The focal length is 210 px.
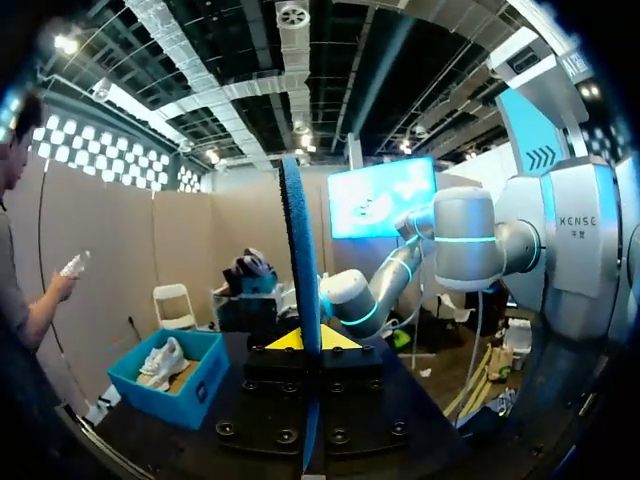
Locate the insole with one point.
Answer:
(301, 290)

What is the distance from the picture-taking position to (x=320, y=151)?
6.83 m

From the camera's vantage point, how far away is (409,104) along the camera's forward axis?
4274 millimetres

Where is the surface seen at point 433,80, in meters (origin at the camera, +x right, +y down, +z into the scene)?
(2.554, -3.644, 3.089)

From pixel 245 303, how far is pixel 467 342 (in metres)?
2.42

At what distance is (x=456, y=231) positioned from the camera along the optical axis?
28.2cm

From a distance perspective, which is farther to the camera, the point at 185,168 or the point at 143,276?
the point at 185,168

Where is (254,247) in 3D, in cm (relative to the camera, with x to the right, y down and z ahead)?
(-75.6, 3.0, 244.3)

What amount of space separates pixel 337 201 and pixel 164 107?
430.6 centimetres

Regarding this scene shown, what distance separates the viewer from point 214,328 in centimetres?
241.7

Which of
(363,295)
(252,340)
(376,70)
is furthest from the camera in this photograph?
(376,70)

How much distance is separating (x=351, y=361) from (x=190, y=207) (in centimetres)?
279.3

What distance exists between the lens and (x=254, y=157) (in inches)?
248.91

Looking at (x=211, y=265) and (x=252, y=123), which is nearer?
(x=211, y=265)

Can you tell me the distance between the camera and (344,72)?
3.45 meters

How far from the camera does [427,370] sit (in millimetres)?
1446

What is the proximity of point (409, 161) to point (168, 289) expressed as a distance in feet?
8.81

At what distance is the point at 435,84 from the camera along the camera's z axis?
10.600 ft
